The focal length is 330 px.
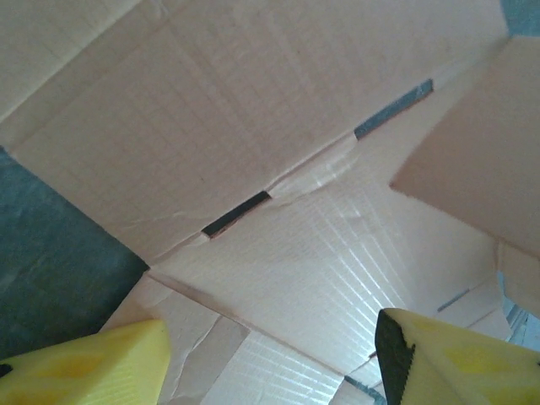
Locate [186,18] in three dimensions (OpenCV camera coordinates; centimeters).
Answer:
(-1.7, -3.9, 6.9)

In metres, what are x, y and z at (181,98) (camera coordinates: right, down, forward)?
(-0.019, -0.024, 0.075)

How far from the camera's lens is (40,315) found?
7.9 cm

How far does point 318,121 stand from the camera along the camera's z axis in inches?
3.61

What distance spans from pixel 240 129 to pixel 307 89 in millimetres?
21

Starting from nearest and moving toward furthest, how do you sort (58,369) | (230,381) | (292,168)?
(58,369) < (292,168) < (230,381)

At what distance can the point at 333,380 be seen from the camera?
16.9 centimetres

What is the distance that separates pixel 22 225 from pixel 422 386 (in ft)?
0.303

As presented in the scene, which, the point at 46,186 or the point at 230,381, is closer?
the point at 46,186

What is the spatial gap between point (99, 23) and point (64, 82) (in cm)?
1.4

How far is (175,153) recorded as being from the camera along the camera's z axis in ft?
0.260

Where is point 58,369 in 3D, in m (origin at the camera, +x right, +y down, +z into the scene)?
(-0.042, 0.034, 0.067)

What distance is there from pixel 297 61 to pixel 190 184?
4.1cm

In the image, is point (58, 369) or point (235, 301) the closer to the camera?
point (58, 369)

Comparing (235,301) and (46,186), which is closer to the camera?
(46,186)

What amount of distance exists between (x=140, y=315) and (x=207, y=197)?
38mm

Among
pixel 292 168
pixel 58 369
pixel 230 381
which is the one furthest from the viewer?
pixel 230 381

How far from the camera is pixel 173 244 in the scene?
0.090 meters

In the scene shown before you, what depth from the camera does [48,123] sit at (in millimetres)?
69

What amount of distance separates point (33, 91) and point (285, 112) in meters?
0.056

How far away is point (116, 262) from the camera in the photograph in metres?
0.088

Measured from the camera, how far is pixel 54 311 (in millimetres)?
81

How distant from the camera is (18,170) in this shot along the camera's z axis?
0.070 metres
